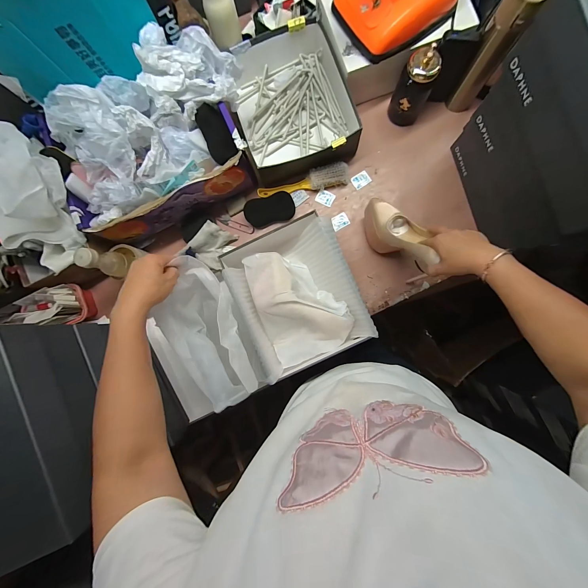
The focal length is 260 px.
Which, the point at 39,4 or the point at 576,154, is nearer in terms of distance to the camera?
the point at 576,154

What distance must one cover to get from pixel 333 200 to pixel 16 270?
76.5cm

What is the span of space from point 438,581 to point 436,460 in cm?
7.7

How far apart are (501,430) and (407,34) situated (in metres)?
1.15

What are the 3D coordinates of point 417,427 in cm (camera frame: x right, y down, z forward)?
(12.3, 13.3, 25.8)

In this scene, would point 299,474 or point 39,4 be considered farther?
point 39,4

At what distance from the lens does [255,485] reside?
265 mm

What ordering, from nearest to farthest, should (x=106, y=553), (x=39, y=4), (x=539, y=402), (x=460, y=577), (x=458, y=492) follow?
(x=460, y=577) < (x=458, y=492) < (x=106, y=553) < (x=39, y=4) < (x=539, y=402)

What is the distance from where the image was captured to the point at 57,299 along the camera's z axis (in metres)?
0.63

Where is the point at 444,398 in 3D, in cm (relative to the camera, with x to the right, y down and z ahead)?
(25.7, 17.9, 44.3)

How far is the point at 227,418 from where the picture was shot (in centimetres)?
104.2

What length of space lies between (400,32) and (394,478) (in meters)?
0.77

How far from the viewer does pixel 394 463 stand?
238 mm

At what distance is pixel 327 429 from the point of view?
29.8 cm

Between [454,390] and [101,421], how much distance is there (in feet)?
4.54

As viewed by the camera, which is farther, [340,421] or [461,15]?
[461,15]

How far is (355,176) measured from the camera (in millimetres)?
662

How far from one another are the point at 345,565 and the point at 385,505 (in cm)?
5.1

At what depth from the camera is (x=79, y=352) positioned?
1.480 feet

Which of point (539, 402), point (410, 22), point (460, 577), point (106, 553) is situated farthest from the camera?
point (539, 402)

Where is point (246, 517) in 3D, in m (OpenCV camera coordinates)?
(-0.043, 0.202, 0.234)

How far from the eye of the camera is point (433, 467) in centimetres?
21.9

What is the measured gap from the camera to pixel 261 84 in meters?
0.68
